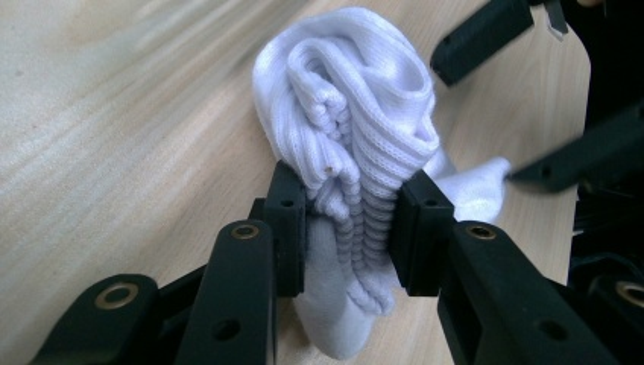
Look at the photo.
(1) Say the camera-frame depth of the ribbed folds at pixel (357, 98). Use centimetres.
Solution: Approximately 8.5 centimetres.
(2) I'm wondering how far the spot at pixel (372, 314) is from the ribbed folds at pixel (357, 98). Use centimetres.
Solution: 6.3 centimetres or so.
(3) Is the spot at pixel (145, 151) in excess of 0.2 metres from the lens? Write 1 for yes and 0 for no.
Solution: 0
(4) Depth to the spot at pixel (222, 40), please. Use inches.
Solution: 4.9 inches from the camera.
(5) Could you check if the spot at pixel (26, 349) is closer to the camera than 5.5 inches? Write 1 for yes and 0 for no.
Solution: 1
